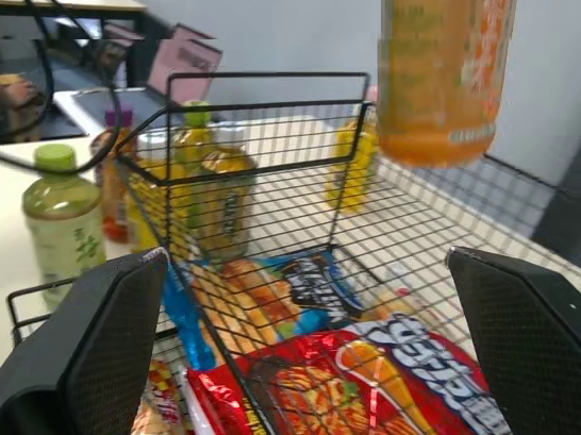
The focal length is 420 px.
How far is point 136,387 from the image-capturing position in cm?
7.8

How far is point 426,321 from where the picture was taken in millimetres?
287

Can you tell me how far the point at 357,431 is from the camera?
8.93 inches

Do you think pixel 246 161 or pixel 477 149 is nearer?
pixel 477 149

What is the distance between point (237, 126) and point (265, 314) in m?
0.193

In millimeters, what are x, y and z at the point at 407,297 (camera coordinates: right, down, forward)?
(87, 60, 311)

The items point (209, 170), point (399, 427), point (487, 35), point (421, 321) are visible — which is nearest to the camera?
point (487, 35)

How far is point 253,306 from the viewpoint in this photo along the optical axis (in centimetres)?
30.2

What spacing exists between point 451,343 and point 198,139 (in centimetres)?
27.1

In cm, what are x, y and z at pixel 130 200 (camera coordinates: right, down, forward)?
(-14.5, -1.5, 37.1)

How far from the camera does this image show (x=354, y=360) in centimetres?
25.6

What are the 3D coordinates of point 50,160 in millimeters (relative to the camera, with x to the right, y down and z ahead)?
(-183, -44, 310)

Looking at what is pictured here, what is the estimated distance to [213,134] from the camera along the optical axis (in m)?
0.394

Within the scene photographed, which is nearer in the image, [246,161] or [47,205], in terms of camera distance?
[47,205]

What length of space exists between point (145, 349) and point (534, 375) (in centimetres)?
7.2

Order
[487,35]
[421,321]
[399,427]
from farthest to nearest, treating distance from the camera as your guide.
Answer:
[421,321] → [399,427] → [487,35]

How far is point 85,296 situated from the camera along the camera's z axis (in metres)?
0.069

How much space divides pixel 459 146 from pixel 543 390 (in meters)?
0.154

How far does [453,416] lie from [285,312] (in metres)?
0.127

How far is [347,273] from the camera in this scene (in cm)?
37.7

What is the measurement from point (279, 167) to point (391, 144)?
0.145 m

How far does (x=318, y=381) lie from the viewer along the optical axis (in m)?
0.253
